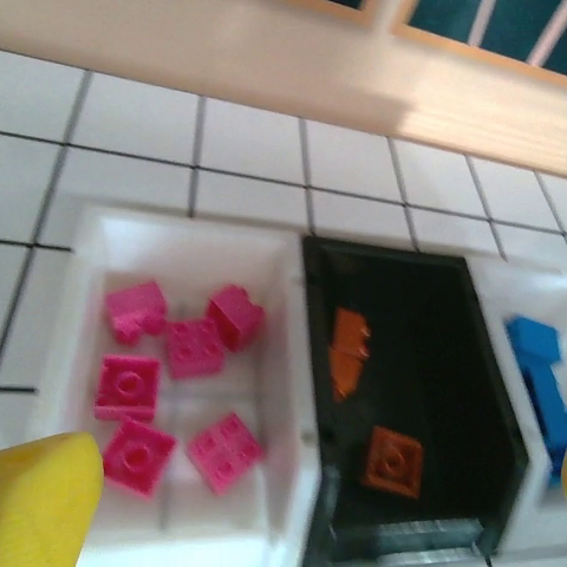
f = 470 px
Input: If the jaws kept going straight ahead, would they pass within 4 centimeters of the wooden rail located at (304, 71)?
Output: Nope
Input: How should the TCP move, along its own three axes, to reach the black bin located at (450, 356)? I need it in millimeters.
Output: 83 millimeters to the right, then 109 millimeters down, then 192 millimeters forward
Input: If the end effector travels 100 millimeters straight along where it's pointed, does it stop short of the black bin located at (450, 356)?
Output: Yep
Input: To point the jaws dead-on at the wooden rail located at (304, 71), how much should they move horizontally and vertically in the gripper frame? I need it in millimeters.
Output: 23 millimeters to the left, then 58 millimeters up
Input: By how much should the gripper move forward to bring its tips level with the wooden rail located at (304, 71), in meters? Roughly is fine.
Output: 0.42 meters
